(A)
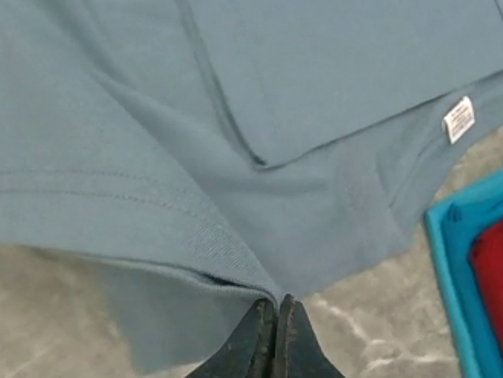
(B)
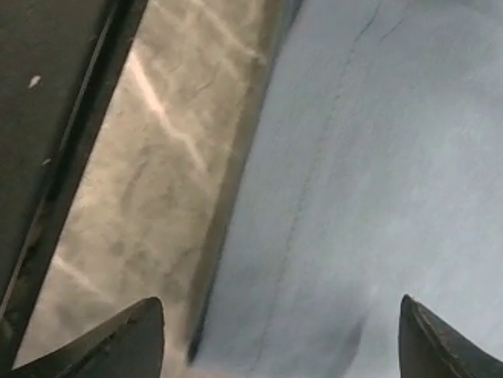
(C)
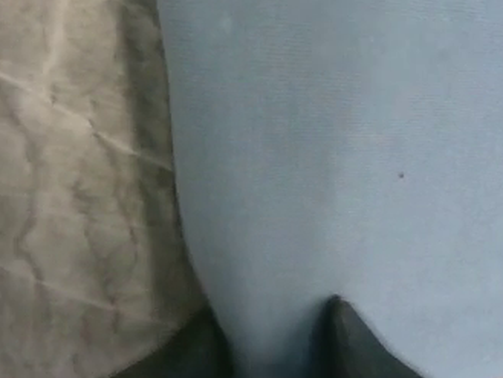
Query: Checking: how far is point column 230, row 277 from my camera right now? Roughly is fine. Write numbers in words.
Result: Five inches
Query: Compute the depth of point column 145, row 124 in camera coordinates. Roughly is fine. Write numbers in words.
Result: Five inches
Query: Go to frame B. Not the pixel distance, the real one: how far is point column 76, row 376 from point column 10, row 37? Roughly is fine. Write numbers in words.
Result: Three inches
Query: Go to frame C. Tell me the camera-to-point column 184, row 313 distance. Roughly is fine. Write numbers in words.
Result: Six inches
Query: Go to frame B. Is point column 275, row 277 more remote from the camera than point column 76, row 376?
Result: Yes
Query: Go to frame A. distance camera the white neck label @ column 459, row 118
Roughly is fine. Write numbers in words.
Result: Fifteen inches
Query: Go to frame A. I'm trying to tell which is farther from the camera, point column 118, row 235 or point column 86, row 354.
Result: Point column 86, row 354
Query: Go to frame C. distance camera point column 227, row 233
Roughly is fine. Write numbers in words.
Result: Five inches
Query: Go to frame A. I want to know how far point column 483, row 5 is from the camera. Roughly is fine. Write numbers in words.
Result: Fifteen inches
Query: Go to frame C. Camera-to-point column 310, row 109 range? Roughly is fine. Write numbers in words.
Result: Five inches
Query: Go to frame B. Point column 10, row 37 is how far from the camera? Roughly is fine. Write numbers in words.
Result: Five inches
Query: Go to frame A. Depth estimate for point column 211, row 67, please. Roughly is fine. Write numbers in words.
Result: Thirteen inches
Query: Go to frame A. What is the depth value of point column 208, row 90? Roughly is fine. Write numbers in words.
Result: Thirteen inches
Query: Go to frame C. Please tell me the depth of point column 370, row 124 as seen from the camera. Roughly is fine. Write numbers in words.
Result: Five inches
